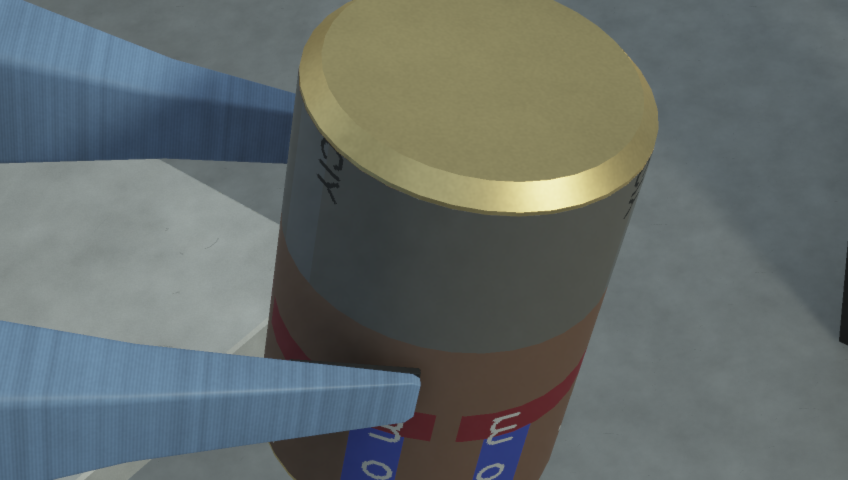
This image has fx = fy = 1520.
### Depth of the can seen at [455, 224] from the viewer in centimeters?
28.4 centimeters.

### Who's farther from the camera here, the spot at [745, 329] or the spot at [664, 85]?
The spot at [664, 85].

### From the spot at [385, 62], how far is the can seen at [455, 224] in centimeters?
4.0 centimeters.

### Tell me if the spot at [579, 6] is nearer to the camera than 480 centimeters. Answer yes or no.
Yes.

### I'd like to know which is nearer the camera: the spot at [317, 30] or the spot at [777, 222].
The spot at [317, 30].

